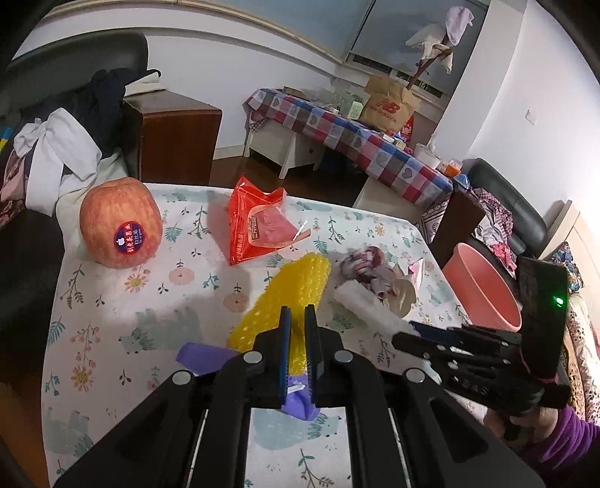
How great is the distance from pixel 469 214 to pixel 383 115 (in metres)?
0.81

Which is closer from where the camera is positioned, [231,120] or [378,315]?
[378,315]

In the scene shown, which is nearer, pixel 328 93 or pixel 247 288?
pixel 247 288

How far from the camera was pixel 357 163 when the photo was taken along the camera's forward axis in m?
1.09

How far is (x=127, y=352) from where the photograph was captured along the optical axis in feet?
0.40

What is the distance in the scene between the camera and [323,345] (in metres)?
0.09

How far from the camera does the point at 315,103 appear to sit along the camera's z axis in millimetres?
1202

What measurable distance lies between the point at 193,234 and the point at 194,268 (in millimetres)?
47

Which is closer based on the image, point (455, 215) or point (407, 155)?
point (455, 215)

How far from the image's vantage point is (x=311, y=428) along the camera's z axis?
133 mm

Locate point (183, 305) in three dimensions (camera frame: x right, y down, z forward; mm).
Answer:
(-93, 41, 169)

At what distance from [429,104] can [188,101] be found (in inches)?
66.20

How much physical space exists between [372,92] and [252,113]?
79.5 centimetres

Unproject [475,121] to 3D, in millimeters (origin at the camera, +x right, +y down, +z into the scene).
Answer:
(1192, -897, 1007)

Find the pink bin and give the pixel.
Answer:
[483, 289]

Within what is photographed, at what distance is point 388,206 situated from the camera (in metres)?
1.15

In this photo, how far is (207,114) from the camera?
374mm

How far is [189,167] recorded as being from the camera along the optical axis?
1.410 ft
